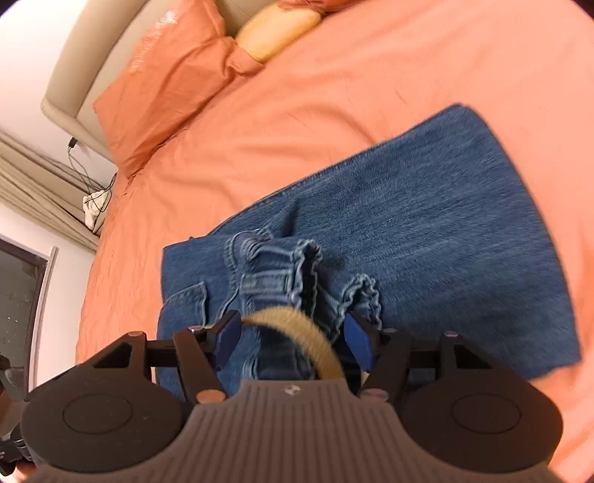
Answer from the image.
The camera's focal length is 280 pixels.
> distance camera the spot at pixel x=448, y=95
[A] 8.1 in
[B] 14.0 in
[A]
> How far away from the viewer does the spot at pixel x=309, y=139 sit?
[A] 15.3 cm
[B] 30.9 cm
[B]
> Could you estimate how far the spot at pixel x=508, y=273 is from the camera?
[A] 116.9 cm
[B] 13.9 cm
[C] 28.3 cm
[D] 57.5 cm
[B]
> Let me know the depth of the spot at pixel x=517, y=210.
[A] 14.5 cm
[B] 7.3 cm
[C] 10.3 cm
[A]
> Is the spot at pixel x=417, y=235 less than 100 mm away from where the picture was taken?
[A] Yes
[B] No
[B]
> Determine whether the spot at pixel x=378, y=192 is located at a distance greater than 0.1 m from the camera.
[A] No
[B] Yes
[B]
